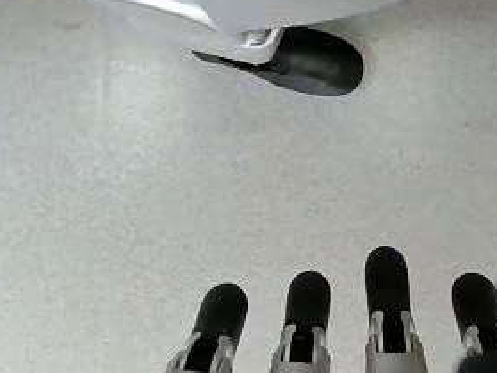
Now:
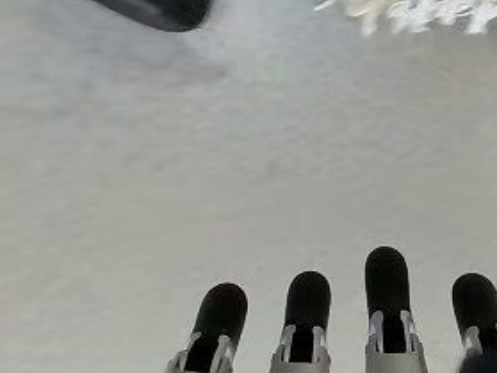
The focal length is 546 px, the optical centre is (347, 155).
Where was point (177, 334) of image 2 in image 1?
out of view
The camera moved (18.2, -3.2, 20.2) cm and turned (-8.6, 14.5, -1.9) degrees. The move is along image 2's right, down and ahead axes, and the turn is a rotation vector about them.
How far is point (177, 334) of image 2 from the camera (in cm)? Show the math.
Same point in image 1: out of view, so can't triangulate
Estimated depth ~ 51.6 cm
